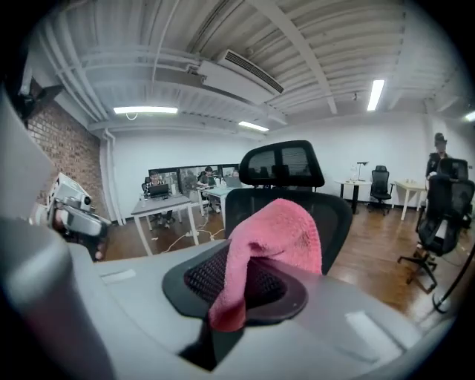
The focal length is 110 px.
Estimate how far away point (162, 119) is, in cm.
237.7
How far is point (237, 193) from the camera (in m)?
0.54
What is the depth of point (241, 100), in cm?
217.5
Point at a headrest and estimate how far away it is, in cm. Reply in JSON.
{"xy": [289, 162], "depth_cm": 38.1}
